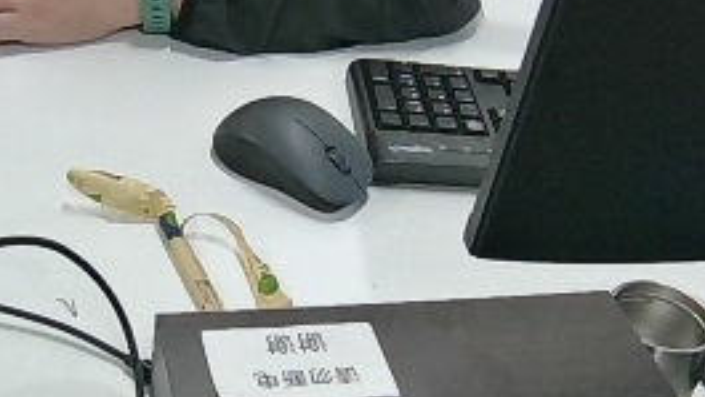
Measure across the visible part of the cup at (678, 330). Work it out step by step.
Physical span ≈ 5.5 cm
Endpoints: (646, 280), (704, 370)
Span in pixels = √((704 − 646)² + (370 − 280)²) = 107 px
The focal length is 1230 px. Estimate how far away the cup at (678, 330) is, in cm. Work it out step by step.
Distance from the camera = focal length × physical span / span in pixels = 1230 × 5.5 / 107 = 63.2 cm
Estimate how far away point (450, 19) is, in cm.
93.3
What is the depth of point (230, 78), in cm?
86.4
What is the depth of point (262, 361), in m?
0.54
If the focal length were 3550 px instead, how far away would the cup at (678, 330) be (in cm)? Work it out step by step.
Distance from the camera = focal length × physical span / span in pixels = 3550 × 5.5 / 107 = 182.5 cm
